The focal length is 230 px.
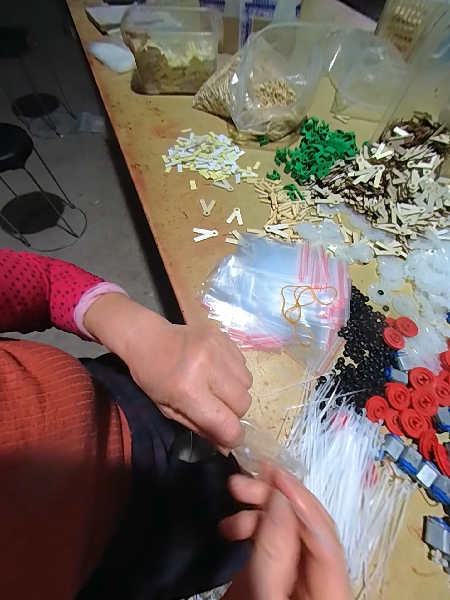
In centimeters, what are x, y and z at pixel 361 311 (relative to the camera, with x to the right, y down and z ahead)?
(21.5, 1.8, 36.7)

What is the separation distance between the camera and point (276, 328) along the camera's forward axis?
1.146 ft

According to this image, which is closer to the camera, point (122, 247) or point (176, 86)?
point (176, 86)

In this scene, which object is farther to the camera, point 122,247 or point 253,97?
point 122,247

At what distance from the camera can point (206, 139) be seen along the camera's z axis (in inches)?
20.94

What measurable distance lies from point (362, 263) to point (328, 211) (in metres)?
0.126

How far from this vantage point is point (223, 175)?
0.495 metres

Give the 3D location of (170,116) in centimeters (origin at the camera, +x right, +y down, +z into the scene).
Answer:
(-13.8, -46.4, 58.8)

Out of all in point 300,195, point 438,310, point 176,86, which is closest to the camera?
point 438,310

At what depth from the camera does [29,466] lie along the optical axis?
191 millimetres

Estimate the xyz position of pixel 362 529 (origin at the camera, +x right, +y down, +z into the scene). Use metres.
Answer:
(0.149, 0.248, 0.251)

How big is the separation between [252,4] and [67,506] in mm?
1116

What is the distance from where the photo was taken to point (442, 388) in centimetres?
31.3

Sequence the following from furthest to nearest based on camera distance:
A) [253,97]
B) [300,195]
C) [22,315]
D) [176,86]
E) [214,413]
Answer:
[176,86] > [253,97] > [300,195] > [22,315] > [214,413]

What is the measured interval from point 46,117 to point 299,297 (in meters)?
2.262

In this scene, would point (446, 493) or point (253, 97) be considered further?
point (253, 97)

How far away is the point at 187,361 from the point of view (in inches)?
7.08

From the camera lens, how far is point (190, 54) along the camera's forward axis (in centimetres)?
61.4

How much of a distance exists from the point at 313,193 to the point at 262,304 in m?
0.286

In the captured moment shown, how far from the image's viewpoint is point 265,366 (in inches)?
12.94

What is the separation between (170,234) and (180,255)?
0.051m

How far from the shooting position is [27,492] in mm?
186

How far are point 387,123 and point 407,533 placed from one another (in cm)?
69.5
